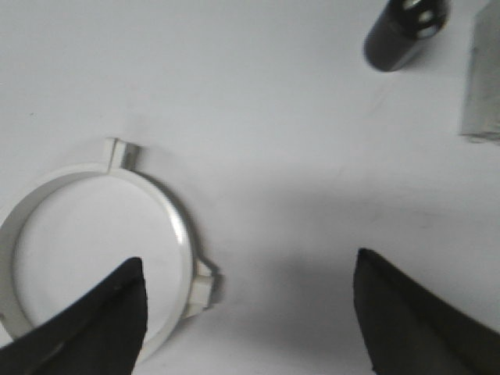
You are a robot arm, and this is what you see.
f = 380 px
**Question:** I'm aiming for the black cylinder at pixel column 403, row 30: left or right from here?
**Answer:** Right

**Question:** if the hand moves 200mm straight ahead, does it still fall short of the black cylinder at pixel column 403, row 30
Yes or no?
**Answer:** No

